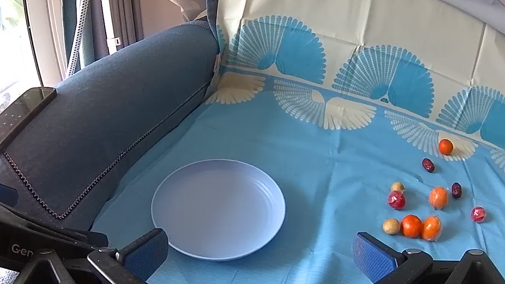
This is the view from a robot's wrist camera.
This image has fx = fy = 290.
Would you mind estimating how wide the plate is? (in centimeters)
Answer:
Something like 19.8 cm.
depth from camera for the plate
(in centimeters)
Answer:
I'd say 37.0 cm.
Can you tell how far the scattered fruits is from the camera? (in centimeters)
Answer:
I'd say 39.4 cm.
